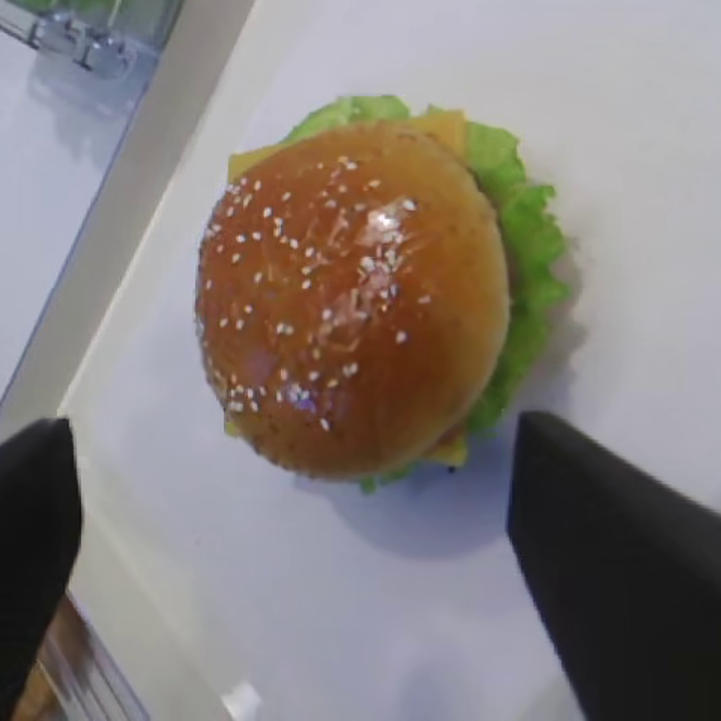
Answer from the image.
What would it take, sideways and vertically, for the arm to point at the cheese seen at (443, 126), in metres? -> 0.041 right, 0.048 up
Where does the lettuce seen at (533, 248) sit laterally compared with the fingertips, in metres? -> 0.066 right
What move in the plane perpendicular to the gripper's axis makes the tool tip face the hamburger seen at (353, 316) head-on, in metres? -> 0.014 right, 0.014 up
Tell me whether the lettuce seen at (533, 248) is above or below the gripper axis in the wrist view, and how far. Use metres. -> 0.018 up
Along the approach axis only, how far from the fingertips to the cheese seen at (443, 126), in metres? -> 0.095
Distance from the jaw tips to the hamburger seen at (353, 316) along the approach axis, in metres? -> 0.046
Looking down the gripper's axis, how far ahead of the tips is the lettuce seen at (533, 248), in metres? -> 0.088
